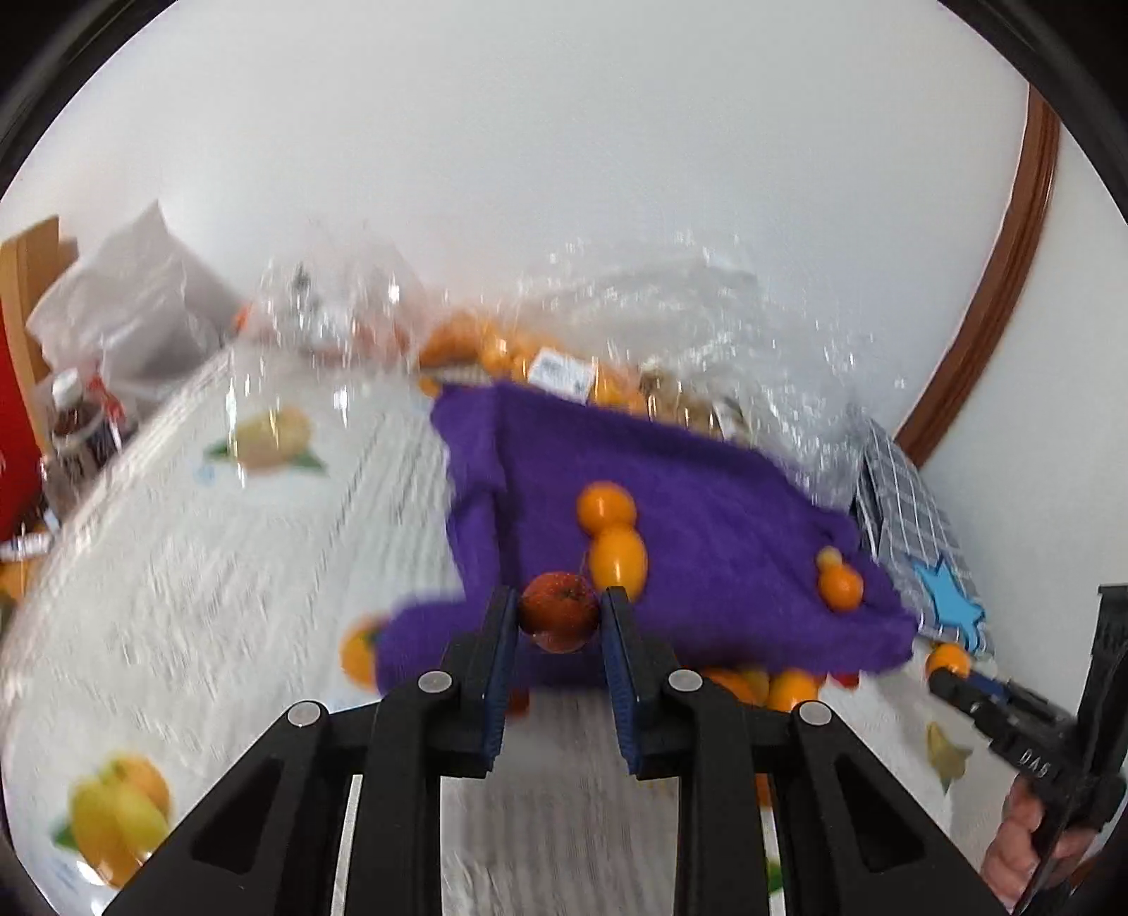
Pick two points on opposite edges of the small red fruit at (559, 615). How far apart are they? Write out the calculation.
Physical size ~ 2.3 cm
Opposite edges: (559, 572), (559, 653)
Apparent size = 653 - 572 = 81 px
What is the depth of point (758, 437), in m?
0.39
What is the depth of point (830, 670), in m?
0.23
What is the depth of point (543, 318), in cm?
40.6
